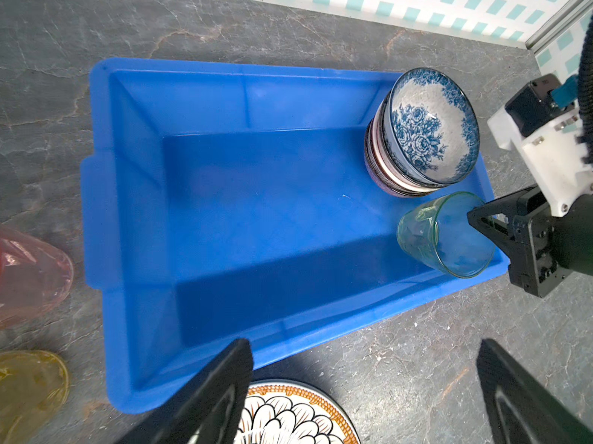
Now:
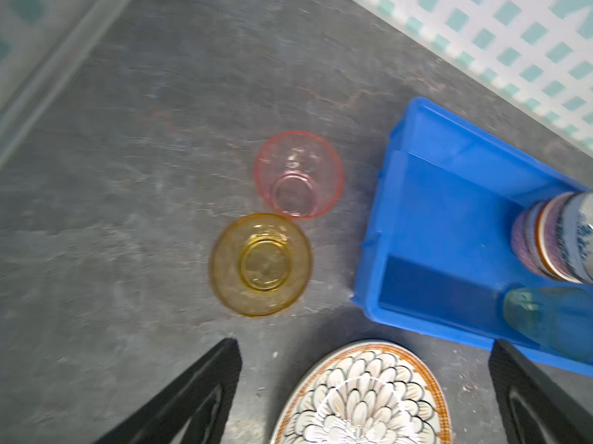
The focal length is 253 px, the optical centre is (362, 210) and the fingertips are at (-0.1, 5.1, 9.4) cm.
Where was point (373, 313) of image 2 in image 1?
[128, 408]
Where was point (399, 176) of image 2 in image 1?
[108, 189]
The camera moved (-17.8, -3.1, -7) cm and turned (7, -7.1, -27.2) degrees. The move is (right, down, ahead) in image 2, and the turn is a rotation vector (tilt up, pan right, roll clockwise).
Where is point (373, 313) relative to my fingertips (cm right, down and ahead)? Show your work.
Match in image 1: (128, 408)
Lens distortion: small
Without the rotation = (128, 408) rotated by (-7, 7.1, 27.2) degrees = (101, 312)
Disparity in x = 101 - 373 = -272 px
Pixels from centre = 101 - 362 = -261 px
Depth = (focal length * move right - pixels from centre * move ahead) / disparity = (253 * (-17.8) - (-261) * (-7)) / (-272) = (-4503.4 - 1827) / (-272) = -6330.4 / (-272) = 23.3 cm
Right of the camera ≈ 1.1 cm
Down from the camera ≈ 8.9 cm
From the fingertips = (right, down, depth) - fingertips = (1.1, 8.9, 23.3) - (-0.1, 5.1, 9.4) = (1.2, 3.8, 13.9) cm
Between the fingers? no
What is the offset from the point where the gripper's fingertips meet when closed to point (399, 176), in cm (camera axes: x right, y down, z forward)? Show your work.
Match in image 1: (108, 189)
Lens distortion: small
Without the rotation = (108, 189) rotated by (-7, 7.1, 27.2) degrees = (194, 126)
Disparity in x = 194 - 399 = -205 px
Pixels from centre = 194 - 362 = -168 px
Depth = (focal length * move right - pixels from centre * move ahead) / disparity = (253 * (-17.8) - (-168) * (-7)) / (-205) = (-4503.4 - 1176) / (-205) = -5679.4 / (-205) = 27.7 cm
Right of the camera ≈ 4.0 cm
Down from the camera ≈ -3.5 cm
From the fingertips = (right, down, depth) - fingertips = (4.0, -3.5, 27.7) - (-0.1, 5.1, 9.4) = (4.1, -8.6, 18.3) cm
Between the fingers? no
